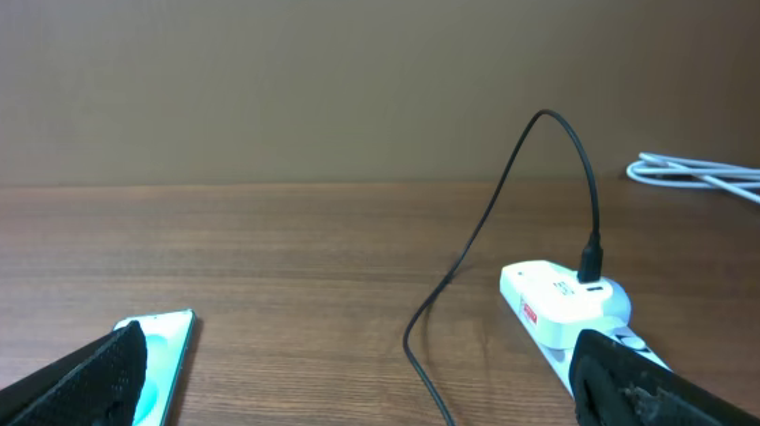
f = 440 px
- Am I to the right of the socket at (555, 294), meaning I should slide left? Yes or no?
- no
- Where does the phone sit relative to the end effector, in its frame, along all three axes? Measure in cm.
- left: 14.9 cm, down: 18.5 cm, forward: 18.4 cm
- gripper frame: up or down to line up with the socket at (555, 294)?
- down
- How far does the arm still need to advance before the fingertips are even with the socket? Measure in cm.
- 17.8 cm
